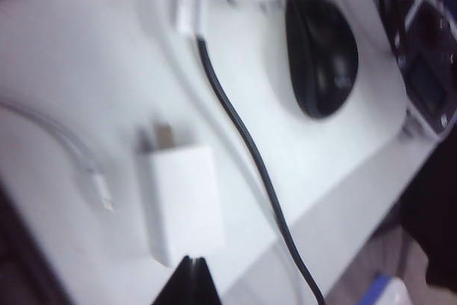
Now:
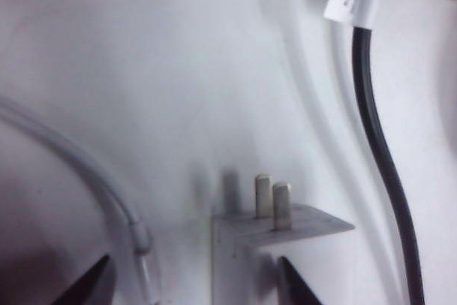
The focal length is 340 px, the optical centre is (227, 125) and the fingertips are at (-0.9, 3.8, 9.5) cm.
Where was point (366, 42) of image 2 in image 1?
[204, 43]
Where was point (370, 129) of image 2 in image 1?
[216, 91]
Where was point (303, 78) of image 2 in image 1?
[176, 69]
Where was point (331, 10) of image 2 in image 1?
[180, 27]
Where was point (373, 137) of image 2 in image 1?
[219, 96]
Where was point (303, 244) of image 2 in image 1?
[181, 153]
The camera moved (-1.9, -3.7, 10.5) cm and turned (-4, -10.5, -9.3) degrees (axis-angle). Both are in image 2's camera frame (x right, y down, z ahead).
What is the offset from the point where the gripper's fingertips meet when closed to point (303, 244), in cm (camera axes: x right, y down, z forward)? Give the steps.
Match in image 1: (181, 153)
Lens distortion: small
Without the rotation = (181, 153) rotated by (4, 10.5, 9.3) degrees = (241, 126)
Disparity in y = 126 - 244 = -118 px
Pixels from centre = 126 - 125 = 1 px
Depth = (focal length · move down - pixels from centre · move ahead) / disparity = (340 · (-3.7) - 1 · 10.5) / (-118) = (-1258 - 10.5) / (-118) = -1268.5 / (-118) = 10.8 cm
Right of the camera = (x - centre x) · depth / focal length = (303 - 227) · 10.8 / 340 = 2.4 cm
Down from the camera = (y - centre y) · depth / focal length = (244 - 125) · 10.8 / 340 = 3.8 cm
Offset = (right, down, depth) - fingertips = (2.4, 3.8, 10.8) - (-0.9, 3.8, 9.5) = (3.3, 0.0, 1.3) cm
If I closed now, would that point be between the fingertips? maybe
